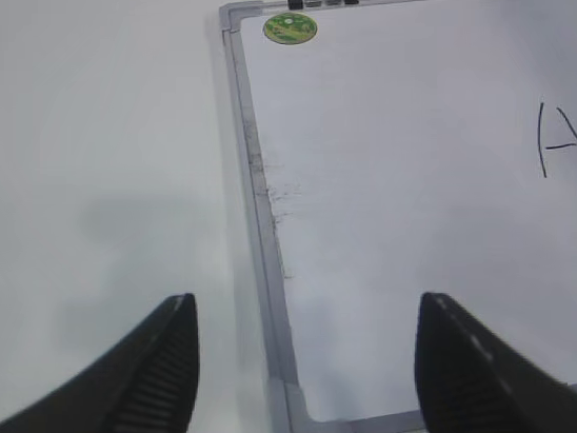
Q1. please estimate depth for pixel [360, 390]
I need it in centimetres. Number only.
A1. 30.2

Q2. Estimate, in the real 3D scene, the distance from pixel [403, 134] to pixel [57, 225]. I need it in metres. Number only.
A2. 0.277

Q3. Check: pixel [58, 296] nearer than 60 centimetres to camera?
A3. Yes

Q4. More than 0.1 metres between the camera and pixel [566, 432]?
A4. No

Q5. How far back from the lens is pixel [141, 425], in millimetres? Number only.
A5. 85

